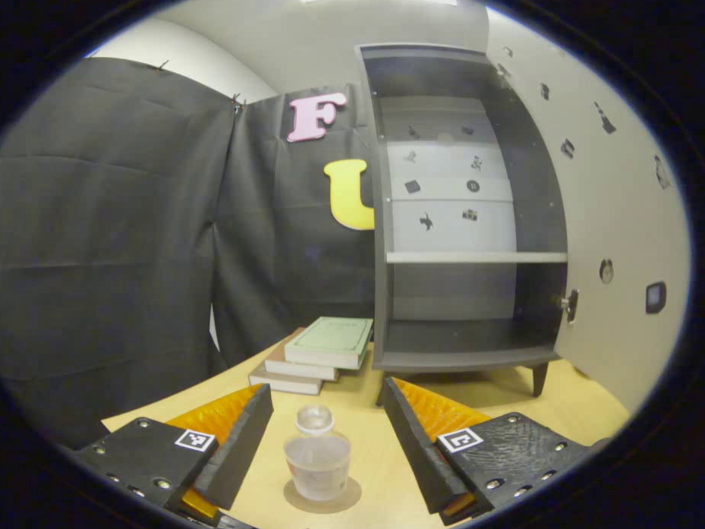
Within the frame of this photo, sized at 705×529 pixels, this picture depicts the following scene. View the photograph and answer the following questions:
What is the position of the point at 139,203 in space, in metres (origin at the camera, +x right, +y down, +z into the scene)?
(-0.762, -0.260, 0.595)

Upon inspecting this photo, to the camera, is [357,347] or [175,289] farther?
[175,289]

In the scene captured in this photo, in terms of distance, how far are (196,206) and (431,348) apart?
1059 mm

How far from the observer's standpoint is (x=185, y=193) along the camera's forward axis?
81.0 centimetres

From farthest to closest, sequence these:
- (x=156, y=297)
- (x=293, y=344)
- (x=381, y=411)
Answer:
(x=156, y=297), (x=293, y=344), (x=381, y=411)

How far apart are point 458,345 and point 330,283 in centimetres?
56.9

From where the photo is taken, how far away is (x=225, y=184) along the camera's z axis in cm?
97.0

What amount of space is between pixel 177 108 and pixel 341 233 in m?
1.04

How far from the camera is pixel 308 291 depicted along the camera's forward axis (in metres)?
0.93

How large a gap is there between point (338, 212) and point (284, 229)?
0.24 m

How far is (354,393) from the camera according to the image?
1.624ft

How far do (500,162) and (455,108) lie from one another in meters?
0.27

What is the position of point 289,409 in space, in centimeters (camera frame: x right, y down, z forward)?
(-12.5, 35.2, 41.8)

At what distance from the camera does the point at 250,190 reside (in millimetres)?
953

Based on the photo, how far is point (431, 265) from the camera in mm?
640

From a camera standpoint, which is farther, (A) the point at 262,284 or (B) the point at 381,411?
(A) the point at 262,284

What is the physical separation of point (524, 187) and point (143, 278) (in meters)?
1.24

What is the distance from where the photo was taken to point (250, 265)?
0.97m

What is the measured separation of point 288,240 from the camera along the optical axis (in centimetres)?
94.1

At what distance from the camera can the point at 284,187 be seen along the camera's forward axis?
3.100 feet

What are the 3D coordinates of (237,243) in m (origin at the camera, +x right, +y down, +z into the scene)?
(-0.498, -0.107, 0.970)

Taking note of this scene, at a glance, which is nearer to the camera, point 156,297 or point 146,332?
point 146,332

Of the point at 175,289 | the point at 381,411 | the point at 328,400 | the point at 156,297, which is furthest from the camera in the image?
the point at 175,289
